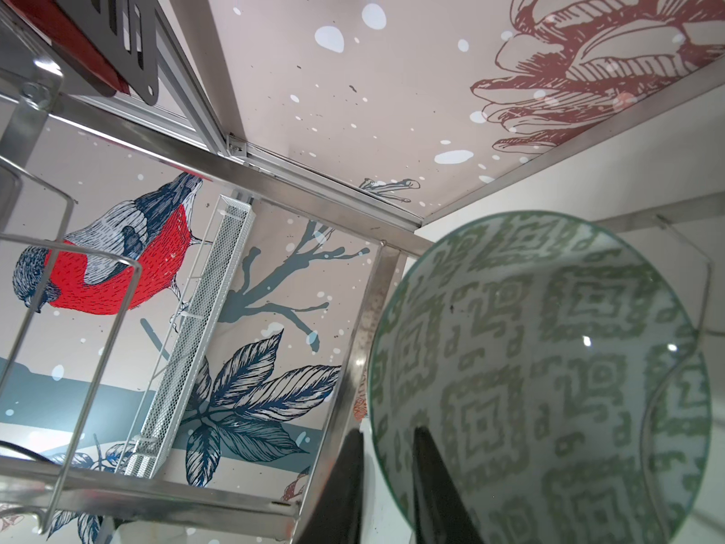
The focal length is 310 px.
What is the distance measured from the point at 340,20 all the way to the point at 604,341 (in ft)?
1.055

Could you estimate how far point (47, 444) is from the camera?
1.911ft

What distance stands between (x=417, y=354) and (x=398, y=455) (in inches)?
1.62

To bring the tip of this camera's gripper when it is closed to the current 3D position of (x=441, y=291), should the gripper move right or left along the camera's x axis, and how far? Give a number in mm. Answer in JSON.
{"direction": "right", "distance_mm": 29}

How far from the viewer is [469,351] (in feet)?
0.476

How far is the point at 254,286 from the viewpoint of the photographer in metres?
0.648

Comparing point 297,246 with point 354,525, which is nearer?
point 354,525

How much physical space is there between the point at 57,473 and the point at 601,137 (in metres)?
0.413

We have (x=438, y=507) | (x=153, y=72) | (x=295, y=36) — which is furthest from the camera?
(x=295, y=36)

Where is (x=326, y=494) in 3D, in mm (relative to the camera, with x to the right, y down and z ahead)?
(-8, 46, 69)

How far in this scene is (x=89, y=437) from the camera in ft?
1.947

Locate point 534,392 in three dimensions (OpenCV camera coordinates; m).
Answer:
(0.082, 0.054, 0.139)

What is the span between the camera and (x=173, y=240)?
2.045ft

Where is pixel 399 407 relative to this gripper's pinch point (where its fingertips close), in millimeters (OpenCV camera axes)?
(8, 1, 26)

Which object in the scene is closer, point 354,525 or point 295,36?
point 354,525

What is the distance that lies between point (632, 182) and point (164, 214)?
710mm

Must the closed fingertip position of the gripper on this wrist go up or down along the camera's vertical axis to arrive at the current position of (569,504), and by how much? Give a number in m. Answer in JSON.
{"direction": "down", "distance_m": 0.035}

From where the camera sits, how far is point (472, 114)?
32.7 centimetres

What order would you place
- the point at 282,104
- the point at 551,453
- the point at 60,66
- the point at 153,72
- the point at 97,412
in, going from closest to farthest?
the point at 551,453, the point at 60,66, the point at 153,72, the point at 282,104, the point at 97,412

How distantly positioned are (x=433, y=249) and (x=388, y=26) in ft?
0.855

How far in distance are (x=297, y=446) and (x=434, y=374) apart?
61.2cm

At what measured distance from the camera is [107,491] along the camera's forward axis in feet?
0.513

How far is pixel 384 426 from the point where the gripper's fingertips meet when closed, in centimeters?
0.8

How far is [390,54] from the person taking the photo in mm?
299

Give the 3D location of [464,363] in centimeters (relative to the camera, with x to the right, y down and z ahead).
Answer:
(5.0, 4.1, 14.4)

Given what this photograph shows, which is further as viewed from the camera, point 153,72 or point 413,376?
point 153,72

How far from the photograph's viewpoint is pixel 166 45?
33.5cm
